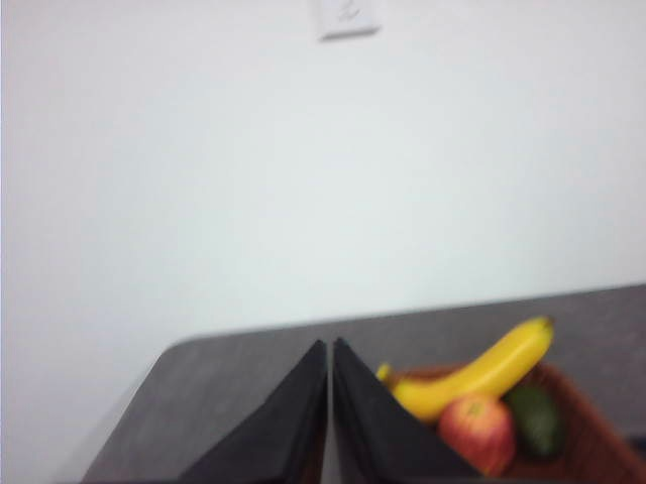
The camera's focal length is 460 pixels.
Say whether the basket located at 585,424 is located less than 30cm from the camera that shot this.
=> No
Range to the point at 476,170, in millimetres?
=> 741mm
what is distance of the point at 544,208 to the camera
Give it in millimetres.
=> 761mm
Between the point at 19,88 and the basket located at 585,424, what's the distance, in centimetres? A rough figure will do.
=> 85cm
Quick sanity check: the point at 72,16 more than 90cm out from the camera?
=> No
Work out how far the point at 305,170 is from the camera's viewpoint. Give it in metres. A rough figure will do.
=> 0.73m
